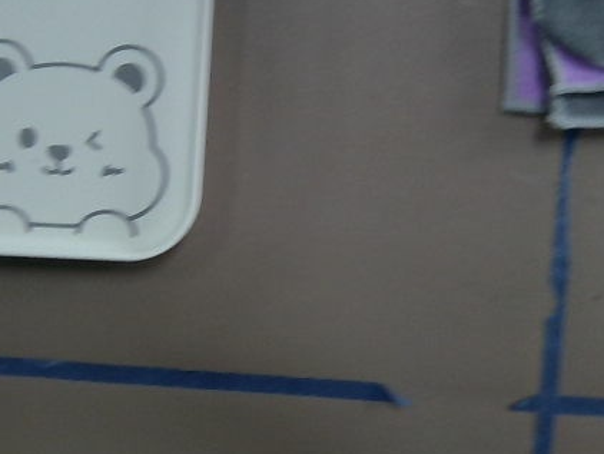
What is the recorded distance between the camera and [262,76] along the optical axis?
0.333 m

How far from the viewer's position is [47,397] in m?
0.330

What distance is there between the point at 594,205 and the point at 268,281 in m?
0.170

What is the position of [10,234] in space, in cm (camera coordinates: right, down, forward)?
(-14.7, 0.4, 32.4)

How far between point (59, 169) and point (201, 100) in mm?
80

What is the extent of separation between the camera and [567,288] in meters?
0.347

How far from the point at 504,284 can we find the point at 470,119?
0.085 metres

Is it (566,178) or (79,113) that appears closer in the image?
(79,113)

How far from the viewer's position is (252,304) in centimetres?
33.6

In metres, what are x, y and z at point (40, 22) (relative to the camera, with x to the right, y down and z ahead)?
(-0.132, -0.104, 0.323)

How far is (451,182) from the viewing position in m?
0.342

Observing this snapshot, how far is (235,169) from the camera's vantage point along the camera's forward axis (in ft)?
1.093

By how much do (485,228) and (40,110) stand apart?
0.233 m

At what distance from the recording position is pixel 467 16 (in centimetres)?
34.1

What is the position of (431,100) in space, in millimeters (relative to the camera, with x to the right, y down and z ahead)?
(66, -64, 340)

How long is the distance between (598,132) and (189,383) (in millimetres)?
244

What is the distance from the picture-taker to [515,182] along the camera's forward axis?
344 mm

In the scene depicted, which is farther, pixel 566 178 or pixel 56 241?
pixel 566 178

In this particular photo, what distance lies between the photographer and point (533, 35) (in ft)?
1.125

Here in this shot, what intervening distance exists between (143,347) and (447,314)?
155 mm
